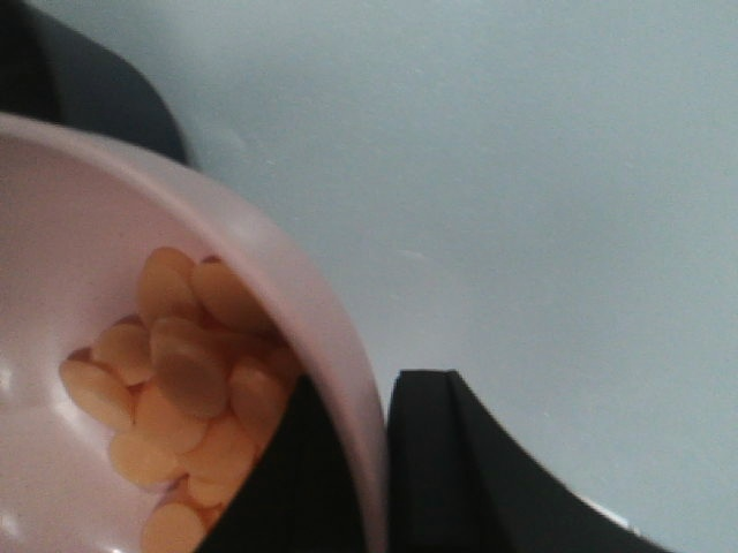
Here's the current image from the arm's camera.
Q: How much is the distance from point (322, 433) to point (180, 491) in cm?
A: 7.4 centimetres
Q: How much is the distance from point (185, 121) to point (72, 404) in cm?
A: 16.5 centimetres
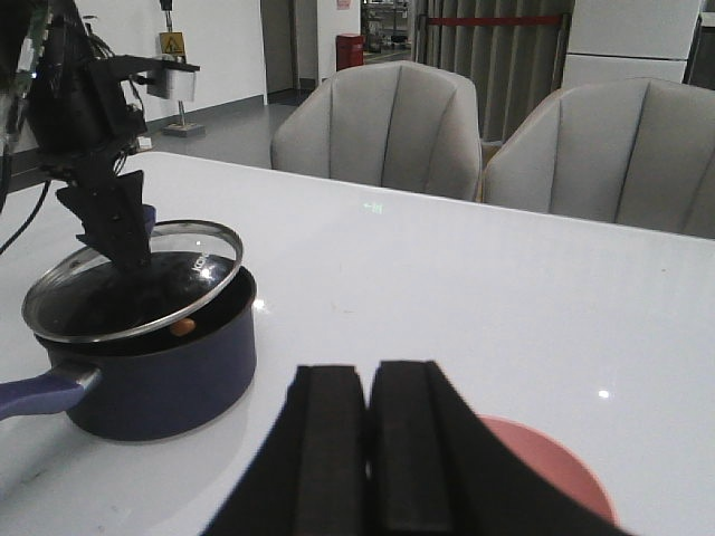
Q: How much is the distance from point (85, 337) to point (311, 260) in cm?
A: 36.0 centimetres
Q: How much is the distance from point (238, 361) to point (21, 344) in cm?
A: 25.3 centimetres
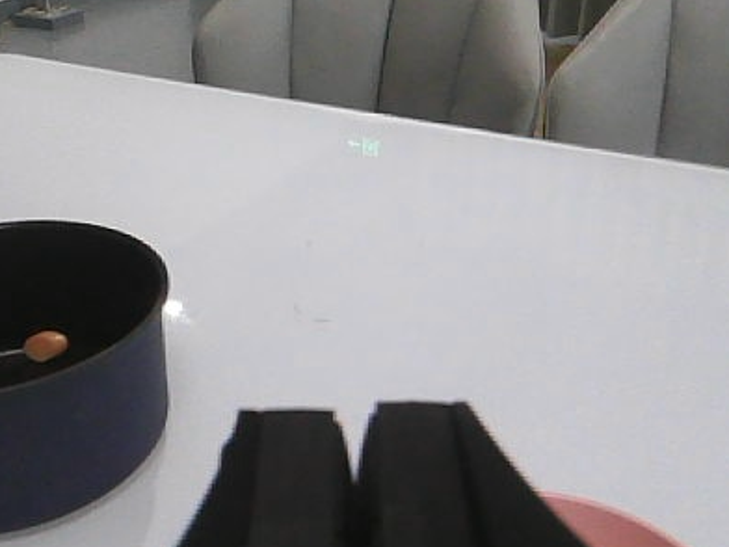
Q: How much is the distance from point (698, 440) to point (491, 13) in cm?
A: 75.2 centimetres
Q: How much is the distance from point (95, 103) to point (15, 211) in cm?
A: 27.5 centimetres
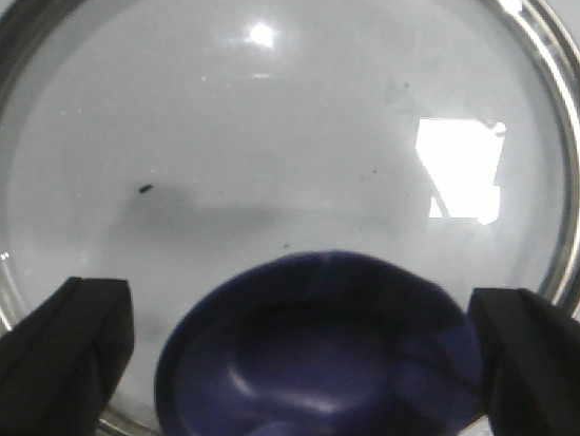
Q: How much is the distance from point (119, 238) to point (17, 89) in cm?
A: 4.6 centimetres
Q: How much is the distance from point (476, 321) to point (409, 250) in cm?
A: 5.8 centimetres
